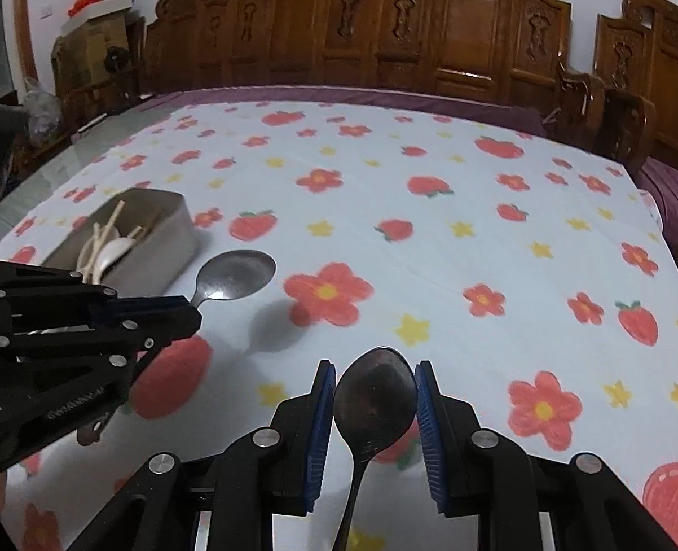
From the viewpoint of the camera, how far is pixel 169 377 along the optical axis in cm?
22.0

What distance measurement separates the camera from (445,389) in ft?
0.663

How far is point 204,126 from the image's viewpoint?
24.09 inches

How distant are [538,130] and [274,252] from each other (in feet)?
2.989

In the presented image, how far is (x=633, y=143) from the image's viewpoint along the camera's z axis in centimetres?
49.0

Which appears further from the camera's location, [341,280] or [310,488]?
[341,280]

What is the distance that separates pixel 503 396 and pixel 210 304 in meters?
0.228

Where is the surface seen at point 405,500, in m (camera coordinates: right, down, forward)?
(0.033, 0.120, 0.155)

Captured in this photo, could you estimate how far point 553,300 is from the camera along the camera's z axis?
247 millimetres

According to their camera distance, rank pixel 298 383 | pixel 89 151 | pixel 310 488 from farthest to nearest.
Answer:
pixel 89 151 → pixel 298 383 → pixel 310 488

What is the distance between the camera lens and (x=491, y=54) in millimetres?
926

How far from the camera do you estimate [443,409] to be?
89mm

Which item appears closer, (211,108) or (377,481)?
(377,481)

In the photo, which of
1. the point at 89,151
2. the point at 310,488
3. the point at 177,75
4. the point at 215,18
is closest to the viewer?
the point at 310,488

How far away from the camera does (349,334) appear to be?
0.784ft

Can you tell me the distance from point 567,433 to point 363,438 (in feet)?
0.499

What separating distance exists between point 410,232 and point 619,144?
2.272 feet

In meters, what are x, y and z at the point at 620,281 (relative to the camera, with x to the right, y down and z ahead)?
(0.270, 0.004, 0.255)

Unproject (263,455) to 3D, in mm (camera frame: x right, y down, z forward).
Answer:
(-18, 41, 72)

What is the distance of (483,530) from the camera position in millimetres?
50

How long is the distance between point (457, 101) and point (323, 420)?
1167mm

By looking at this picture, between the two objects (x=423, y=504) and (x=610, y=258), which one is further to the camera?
(x=610, y=258)

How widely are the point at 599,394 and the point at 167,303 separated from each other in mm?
279
